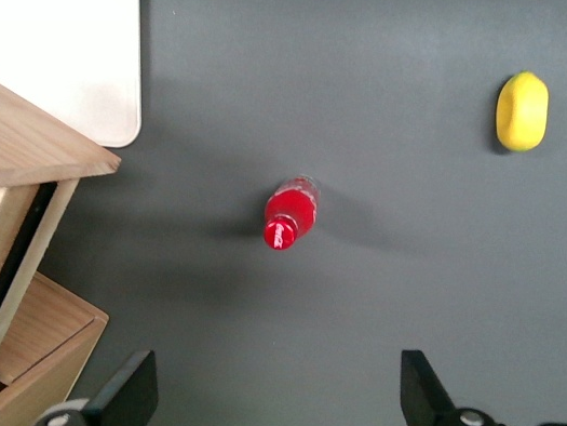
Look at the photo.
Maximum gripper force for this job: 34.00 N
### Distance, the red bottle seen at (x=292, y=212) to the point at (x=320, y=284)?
About 20.5 centimeters.

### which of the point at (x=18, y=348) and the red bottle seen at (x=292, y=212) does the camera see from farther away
The point at (x=18, y=348).

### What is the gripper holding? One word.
Nothing

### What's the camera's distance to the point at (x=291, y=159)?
About 53.1 centimeters.

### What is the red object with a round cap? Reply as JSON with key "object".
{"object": "bottle"}

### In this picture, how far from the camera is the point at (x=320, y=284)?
About 56.4 centimeters.

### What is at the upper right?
A smooth yellow oblong object

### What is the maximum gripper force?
The maximum gripper force is 34.00 N.

